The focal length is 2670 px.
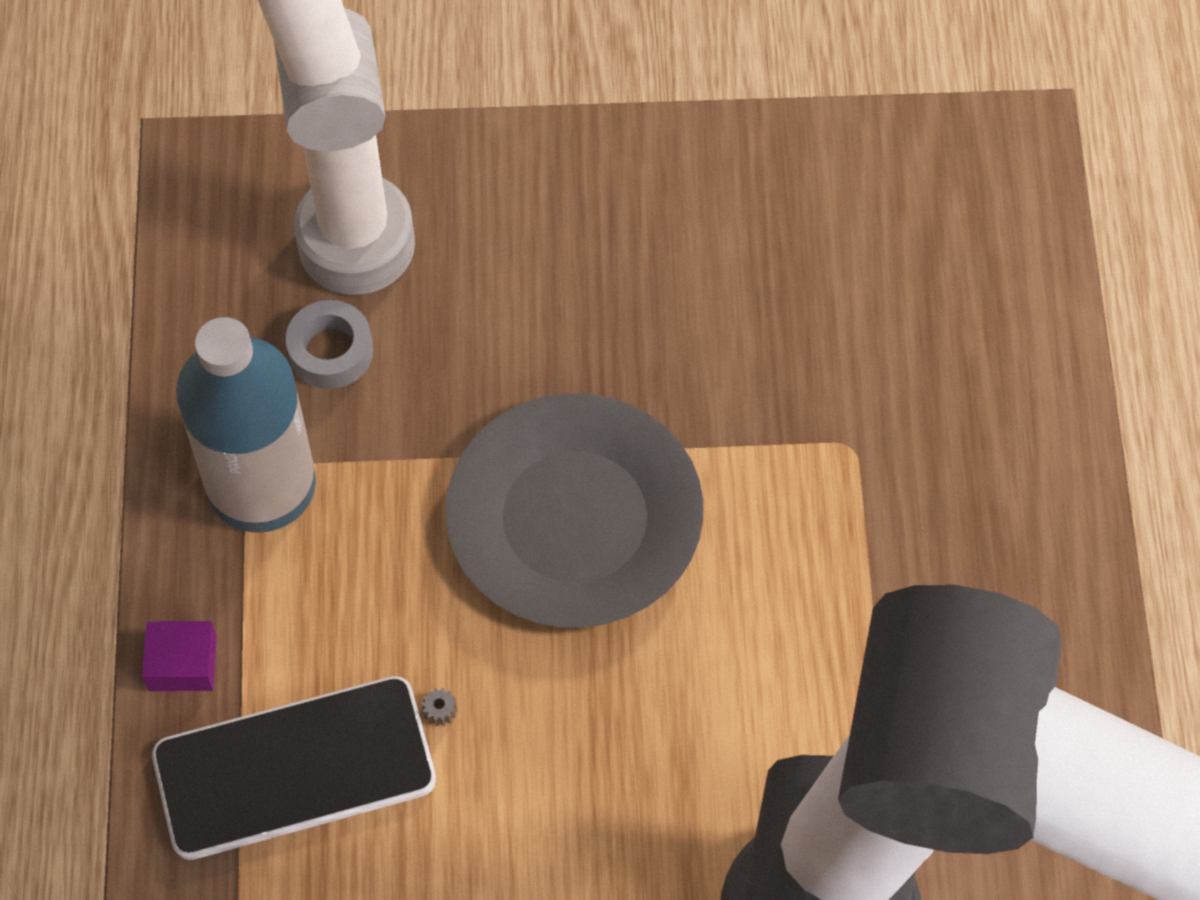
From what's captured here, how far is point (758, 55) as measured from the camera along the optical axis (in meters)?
2.623

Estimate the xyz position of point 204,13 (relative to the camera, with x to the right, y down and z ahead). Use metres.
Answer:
(-0.392, -0.433, 2.647)

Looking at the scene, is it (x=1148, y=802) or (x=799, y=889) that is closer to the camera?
(x=1148, y=802)

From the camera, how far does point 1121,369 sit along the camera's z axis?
8.096 ft

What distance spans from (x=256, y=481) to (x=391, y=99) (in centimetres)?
110.8

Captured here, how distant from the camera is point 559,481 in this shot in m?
1.626

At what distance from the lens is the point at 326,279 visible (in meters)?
1.677

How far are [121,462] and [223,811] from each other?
0.946m

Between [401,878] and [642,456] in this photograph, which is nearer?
[401,878]

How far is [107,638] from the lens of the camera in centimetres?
235.2

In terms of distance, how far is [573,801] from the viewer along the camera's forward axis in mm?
1540

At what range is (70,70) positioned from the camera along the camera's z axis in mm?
2618

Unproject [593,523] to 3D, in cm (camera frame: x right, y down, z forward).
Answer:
(-0.4, 4.4, 161.4)

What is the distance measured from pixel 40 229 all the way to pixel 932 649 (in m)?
1.564

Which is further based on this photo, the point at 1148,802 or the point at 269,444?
the point at 269,444

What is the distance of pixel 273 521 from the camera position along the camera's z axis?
63.23 inches

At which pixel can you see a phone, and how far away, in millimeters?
(292, 767), 1541 millimeters

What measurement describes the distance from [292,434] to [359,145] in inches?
6.96
